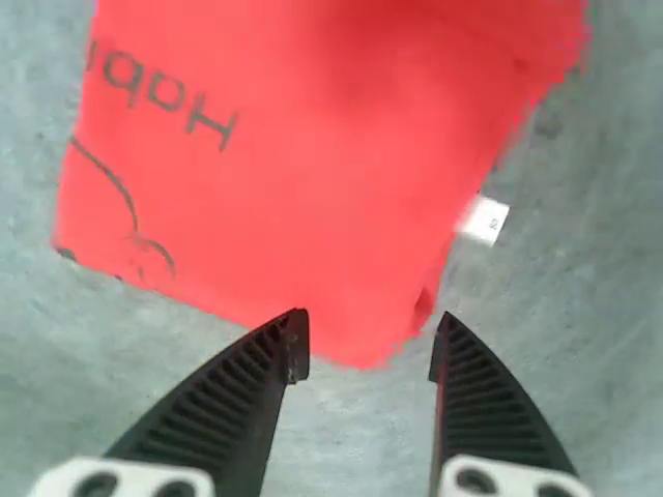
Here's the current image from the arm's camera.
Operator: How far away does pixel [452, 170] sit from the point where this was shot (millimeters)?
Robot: 195 millimeters
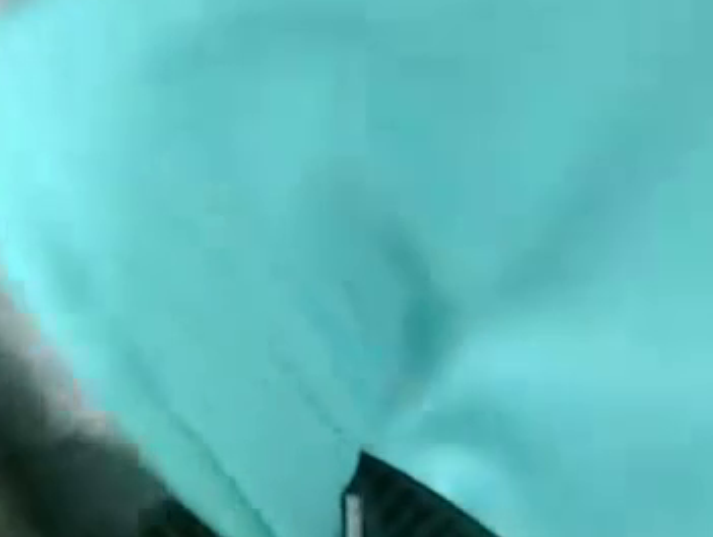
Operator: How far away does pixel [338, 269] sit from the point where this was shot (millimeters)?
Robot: 131 millimeters
